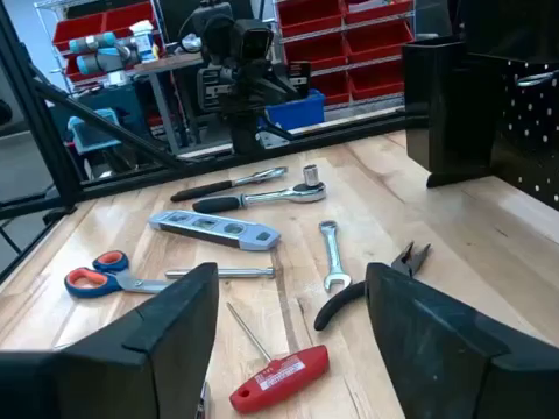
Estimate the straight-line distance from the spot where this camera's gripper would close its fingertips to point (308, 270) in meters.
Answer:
0.28

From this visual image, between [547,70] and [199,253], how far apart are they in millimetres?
396

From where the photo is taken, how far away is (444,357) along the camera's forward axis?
0.231 feet

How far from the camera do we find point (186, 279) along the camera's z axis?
3.52 inches

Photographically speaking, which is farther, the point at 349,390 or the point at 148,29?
the point at 148,29

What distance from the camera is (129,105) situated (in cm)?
239.5

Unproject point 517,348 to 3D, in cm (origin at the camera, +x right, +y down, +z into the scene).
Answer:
(3.8, 2.2, 6.2)

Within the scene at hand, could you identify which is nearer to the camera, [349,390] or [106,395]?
[106,395]

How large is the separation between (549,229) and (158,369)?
42.7 cm

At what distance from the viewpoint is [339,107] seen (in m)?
3.67

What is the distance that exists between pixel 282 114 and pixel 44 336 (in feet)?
7.96

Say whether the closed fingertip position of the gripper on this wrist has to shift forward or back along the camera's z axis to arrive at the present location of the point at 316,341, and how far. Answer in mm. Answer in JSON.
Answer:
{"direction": "forward", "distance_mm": 191}

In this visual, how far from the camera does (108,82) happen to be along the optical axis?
2.40 metres

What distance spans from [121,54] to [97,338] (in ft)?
9.10

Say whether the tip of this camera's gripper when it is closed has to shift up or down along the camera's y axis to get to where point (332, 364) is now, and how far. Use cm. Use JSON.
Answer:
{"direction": "down", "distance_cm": 9.5}

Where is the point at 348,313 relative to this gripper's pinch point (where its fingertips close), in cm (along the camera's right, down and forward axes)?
(5.4, 6.9, 21.3)

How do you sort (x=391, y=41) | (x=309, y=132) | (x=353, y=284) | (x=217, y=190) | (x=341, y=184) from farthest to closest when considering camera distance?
(x=391, y=41), (x=309, y=132), (x=217, y=190), (x=341, y=184), (x=353, y=284)

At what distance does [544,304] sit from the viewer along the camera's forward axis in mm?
296

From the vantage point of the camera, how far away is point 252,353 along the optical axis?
300 millimetres

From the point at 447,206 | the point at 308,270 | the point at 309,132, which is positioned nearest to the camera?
the point at 308,270

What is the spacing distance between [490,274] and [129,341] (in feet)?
1.14

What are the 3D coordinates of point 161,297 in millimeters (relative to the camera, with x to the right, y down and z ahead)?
(-25, 19, 78)

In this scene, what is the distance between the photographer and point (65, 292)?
43.1 cm

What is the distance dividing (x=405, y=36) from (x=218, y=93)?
3.59 metres

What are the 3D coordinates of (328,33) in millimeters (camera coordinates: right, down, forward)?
(451, -1630, 3505)

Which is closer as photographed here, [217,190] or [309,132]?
[217,190]

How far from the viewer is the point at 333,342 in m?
0.30
